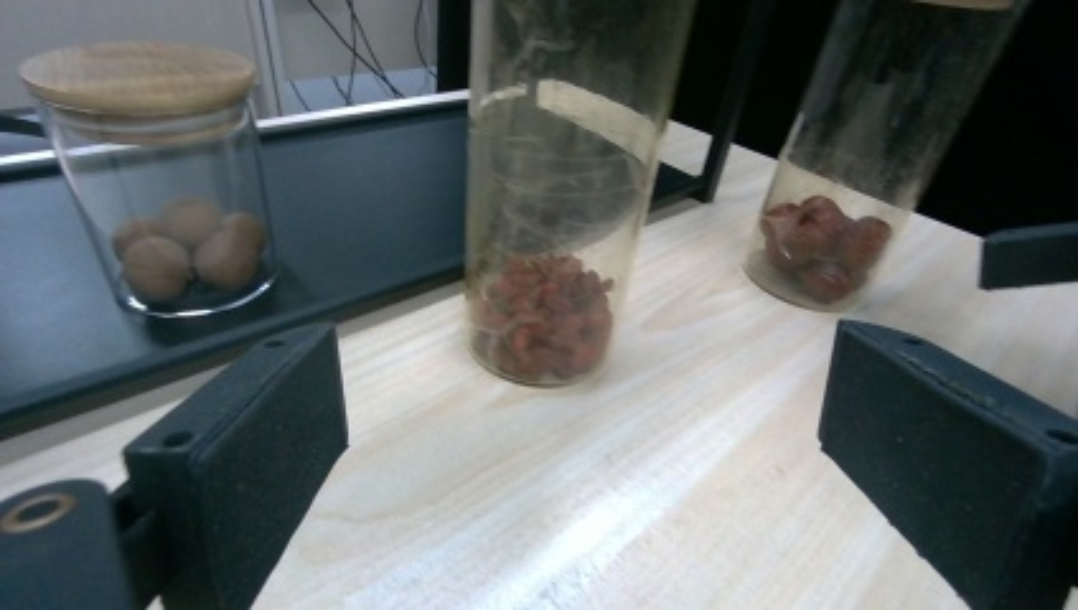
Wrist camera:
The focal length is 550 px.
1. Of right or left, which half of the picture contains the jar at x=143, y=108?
Left.
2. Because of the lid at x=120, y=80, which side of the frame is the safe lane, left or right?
Right.
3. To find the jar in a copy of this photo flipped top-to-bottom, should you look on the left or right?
Left.
